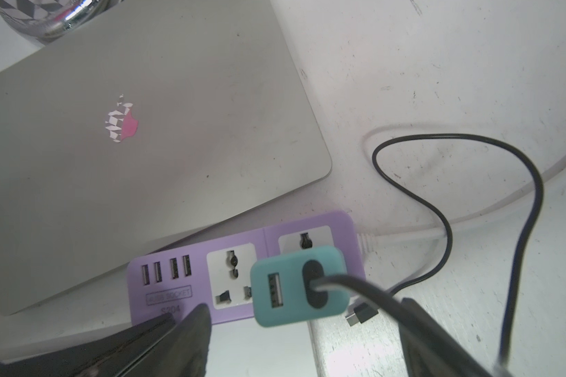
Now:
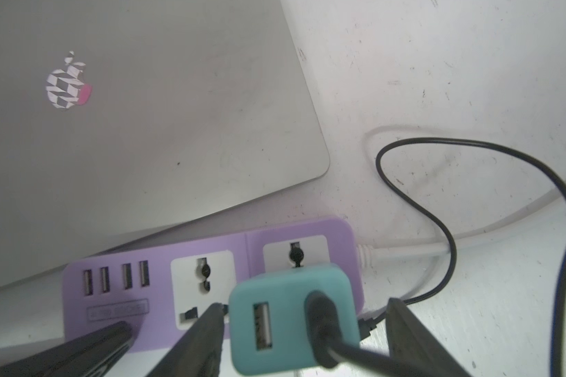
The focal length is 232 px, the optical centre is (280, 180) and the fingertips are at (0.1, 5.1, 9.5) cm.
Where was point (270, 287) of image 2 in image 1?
[279, 261]
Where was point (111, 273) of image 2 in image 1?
[162, 266]
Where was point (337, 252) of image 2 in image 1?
[340, 239]
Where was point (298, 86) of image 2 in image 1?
[301, 102]
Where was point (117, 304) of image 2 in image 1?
[168, 290]
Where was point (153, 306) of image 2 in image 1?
[195, 291]
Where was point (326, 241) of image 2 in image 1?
[330, 230]
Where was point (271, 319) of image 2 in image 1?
[282, 285]
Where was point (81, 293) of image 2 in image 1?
[141, 283]
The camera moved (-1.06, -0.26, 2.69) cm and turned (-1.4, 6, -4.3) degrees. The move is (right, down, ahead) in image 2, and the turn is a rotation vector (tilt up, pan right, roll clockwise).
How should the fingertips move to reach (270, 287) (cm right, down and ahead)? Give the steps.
In image 1: (279, 261)
Lens distortion: small
Corrected for the turn = (279, 261) rotated by (1.4, -6, 4.3) degrees = (249, 254)
Disparity in y = 254 - 287 = -33 px
Pixels from centre = 254 - 180 = 74 px
Depth = (focal length * move down - pixels from centre * move ahead) / disparity = (232 * (-0.26) - 74 * 2.69) / (-33) = (-60.32 - 199.06) / (-33) = -259.38 / (-33) = 7.9 cm
Right of the camera ≈ -0.3 cm
Down from the camera ≈ 3.4 cm
Offset = (right, down, depth) - fingertips = (-0.3, 3.4, 7.9) - (0.1, 5.1, 9.5) = (-0.4, -1.7, -1.6) cm
Between the fingers? no
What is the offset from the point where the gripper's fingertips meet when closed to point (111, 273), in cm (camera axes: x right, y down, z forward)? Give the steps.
In image 1: (162, 266)
Lens distortion: small
Corrected for the turn = (162, 266) rotated by (1.4, -6, 4.3) degrees = (124, 254)
Disparity in y = 254 - 273 = -19 px
Pixels from centre = 254 - 180 = 74 px
Depth = (focal length * move down - pixels from centre * move ahead) / disparity = (232 * (-0.26) - 74 * 2.69) / (-19) = (-60.32 - 199.06) / (-19) = -259.38 / (-19) = 13.7 cm
Right of the camera ≈ -10.1 cm
Down from the camera ≈ 5.1 cm
Offset = (right, down, depth) - fingertips = (-10.1, 5.1, 13.7) - (0.1, 5.1, 9.5) = (-10.2, 0.0, 4.2) cm
Between the fingers? no
